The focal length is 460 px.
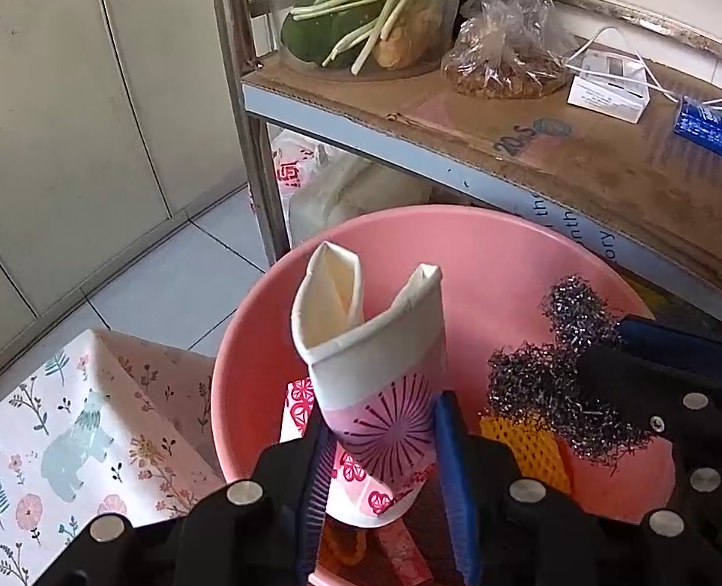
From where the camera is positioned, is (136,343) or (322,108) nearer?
(136,343)

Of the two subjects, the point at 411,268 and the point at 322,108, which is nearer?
the point at 411,268

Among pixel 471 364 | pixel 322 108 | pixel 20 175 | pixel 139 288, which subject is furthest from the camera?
pixel 139 288

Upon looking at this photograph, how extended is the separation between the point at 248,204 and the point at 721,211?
1029 mm

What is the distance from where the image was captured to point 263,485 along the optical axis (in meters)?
0.085

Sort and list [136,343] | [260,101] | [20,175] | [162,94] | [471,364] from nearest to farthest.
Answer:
[136,343]
[471,364]
[260,101]
[20,175]
[162,94]

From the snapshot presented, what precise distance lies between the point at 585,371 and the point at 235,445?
0.138 m

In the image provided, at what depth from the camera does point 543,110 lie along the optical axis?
13.71 inches

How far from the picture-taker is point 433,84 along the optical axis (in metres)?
0.394

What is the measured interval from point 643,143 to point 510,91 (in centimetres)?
12.4

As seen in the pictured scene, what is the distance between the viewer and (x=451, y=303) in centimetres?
31.5

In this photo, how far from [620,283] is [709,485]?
7.03 inches

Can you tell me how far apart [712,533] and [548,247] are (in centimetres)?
21.4

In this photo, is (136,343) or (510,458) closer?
(510,458)

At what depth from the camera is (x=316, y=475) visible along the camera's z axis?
3.58 inches

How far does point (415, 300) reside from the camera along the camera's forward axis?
0.342 ft

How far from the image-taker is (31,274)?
780 mm

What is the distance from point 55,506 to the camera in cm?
18.9

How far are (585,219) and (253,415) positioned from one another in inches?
9.80

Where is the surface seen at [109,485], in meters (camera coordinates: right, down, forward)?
(-0.130, 0.098, 0.197)

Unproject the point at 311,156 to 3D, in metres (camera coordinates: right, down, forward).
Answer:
(-0.097, -0.262, 0.858)

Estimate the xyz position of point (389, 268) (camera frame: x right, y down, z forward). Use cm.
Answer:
(1.8, -1.5, 28.8)

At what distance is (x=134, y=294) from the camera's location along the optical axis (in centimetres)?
94.8
